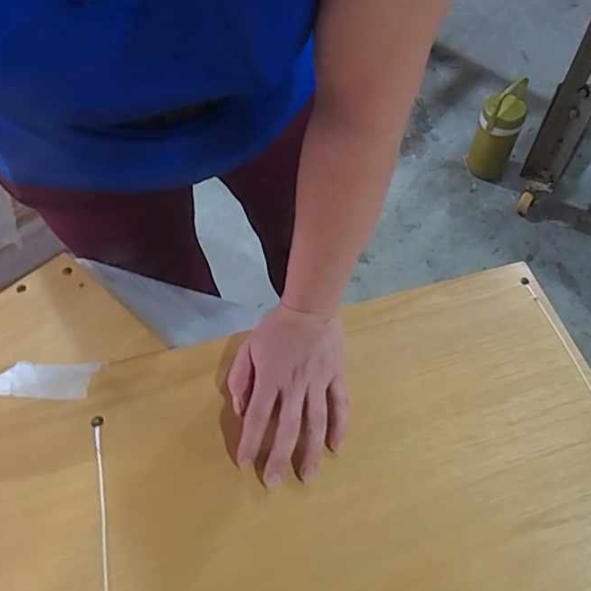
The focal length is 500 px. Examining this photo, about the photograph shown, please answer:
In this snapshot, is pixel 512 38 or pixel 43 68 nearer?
pixel 43 68

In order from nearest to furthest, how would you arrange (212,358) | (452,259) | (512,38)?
(212,358) → (452,259) → (512,38)

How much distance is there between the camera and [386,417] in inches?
17.98

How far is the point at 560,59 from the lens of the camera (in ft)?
5.188

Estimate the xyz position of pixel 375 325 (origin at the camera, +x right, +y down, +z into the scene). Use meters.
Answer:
(0.081, 0.028, 0.493)

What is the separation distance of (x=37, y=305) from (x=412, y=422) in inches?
15.45

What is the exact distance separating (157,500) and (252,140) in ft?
0.972

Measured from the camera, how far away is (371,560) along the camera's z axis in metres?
0.405

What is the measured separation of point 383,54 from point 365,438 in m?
0.322

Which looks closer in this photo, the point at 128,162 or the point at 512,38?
the point at 128,162

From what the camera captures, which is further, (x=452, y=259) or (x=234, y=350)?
(x=452, y=259)

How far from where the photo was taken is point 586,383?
0.457 metres

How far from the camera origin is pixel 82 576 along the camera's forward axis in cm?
41.5

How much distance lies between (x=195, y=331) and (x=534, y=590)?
397mm

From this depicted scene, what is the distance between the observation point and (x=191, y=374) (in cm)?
48.8

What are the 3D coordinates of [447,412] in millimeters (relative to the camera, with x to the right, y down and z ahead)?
(140, 104, 455)

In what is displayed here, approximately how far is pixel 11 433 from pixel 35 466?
0.133ft

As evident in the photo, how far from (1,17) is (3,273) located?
1.005m

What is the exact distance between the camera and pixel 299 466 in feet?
1.436

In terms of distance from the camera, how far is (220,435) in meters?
0.457

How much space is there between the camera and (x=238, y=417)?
460mm

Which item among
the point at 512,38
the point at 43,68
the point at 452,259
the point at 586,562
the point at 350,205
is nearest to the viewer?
the point at 43,68

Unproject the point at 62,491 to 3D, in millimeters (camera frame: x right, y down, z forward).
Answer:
(-178, 149, 444)
